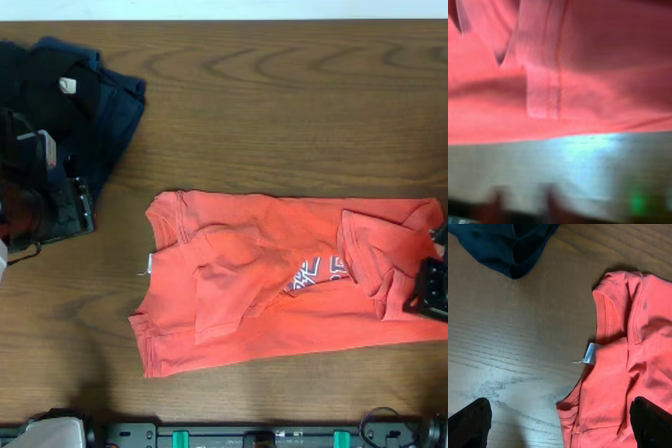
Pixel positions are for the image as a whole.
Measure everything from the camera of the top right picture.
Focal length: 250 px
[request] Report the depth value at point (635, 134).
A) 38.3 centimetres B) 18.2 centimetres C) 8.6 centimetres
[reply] B
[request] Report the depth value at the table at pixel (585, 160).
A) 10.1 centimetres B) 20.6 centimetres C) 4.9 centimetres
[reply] B
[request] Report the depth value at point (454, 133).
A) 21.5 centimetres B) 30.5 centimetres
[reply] A
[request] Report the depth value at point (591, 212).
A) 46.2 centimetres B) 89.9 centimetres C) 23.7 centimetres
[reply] C
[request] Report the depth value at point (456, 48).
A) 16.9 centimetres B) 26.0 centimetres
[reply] A
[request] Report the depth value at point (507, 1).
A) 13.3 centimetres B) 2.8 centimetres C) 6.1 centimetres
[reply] A
